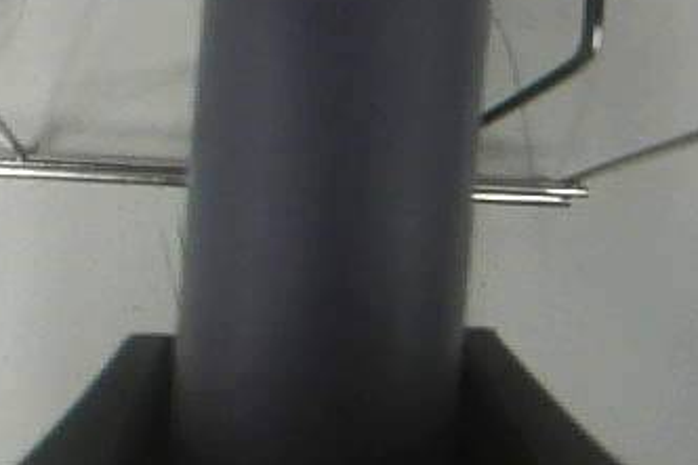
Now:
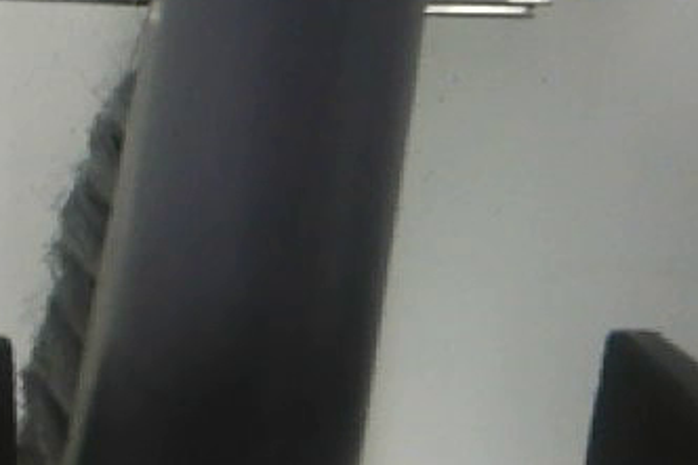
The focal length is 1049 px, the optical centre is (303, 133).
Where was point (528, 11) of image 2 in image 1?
[565, 201]
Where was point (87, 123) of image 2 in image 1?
[148, 301]
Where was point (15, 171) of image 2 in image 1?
[80, 344]
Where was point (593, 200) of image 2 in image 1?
[631, 389]
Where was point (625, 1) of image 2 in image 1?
[659, 196]
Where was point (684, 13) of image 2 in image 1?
out of view
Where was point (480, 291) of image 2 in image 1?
out of view
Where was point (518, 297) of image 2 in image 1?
out of view
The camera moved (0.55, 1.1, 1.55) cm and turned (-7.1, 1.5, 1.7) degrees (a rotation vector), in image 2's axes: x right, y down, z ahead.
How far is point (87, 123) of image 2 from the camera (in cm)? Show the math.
In image 1: (148, 301)
Lens distortion: small
Corrected for the turn = (148, 301) rotated by (7.1, -1.5, -1.7) degrees = (125, 175)
Disparity in y = 175 - 123 = 52 px
Pixels from centre = 175 - 133 = 42 px
Depth = (focal length * move down - pixels from centre * move ahead) / disparity = (1049 * 1.1 - 42 * 1.55) / 52 = (1153.9 - 65.1) / 52 = 1088.8 / 52 = 20.9 cm
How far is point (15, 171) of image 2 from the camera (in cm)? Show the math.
In image 1: (80, 344)
Lens distortion: small
Corrected for the turn = (80, 344) rotated by (7.1, -1.5, -1.7) degrees = (60, 219)
Disparity in y = 219 - 171 = 48 px
Pixels from centre = 219 - 133 = 86 px
Depth = (focal length * move down - pixels from centre * move ahead) / disparity = (1049 * 1.1 - 86 * 1.55) / 48 = (1153.9 - 133.3) / 48 = 1020.6 / 48 = 21.3 cm
